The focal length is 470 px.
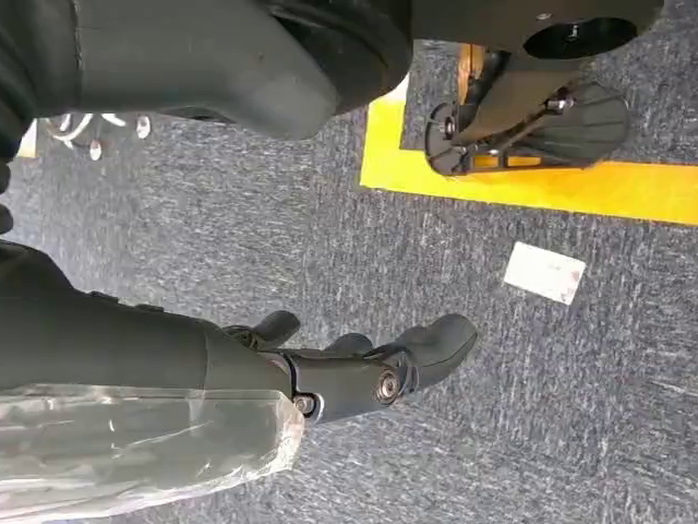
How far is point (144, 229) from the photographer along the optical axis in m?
1.01

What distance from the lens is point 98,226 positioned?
3.636 ft

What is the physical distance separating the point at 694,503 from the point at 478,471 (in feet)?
0.78

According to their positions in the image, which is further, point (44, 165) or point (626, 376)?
point (44, 165)

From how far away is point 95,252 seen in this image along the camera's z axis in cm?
112.5

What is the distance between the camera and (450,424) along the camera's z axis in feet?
2.14

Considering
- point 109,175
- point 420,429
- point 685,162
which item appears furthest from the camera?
point 109,175

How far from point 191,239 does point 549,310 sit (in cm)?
66.6

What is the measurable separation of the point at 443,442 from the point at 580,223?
34.8 cm

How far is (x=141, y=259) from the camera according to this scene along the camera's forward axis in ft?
3.36

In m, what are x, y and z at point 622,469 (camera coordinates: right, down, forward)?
(0.314, 0.239, 0.538)

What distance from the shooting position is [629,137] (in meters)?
0.51

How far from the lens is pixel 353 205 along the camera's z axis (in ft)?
2.35

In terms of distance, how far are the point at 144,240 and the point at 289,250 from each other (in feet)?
1.33

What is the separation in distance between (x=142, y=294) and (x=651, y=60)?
3.229 feet

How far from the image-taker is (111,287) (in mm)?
1096

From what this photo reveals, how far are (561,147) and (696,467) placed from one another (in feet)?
1.23

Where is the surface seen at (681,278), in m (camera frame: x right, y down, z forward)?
(0.350, 0.018, 0.496)

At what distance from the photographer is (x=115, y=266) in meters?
1.08

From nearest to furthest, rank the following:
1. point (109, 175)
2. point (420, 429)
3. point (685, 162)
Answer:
point (685, 162) → point (420, 429) → point (109, 175)

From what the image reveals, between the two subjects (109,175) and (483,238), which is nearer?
(483,238)

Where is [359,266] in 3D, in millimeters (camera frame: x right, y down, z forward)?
(15, 8, 717)

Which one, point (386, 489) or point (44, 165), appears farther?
point (44, 165)
